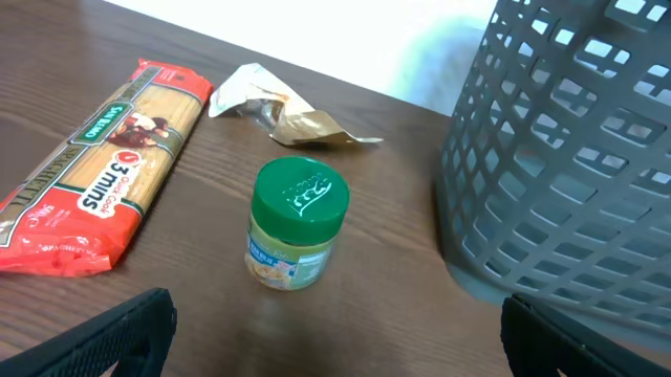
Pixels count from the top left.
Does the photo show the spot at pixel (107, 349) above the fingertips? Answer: no
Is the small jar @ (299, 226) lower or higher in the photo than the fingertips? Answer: higher
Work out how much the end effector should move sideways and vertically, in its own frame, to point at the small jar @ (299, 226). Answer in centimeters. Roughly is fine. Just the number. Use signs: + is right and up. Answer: -2, -4
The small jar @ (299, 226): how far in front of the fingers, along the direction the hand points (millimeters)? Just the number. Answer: 109
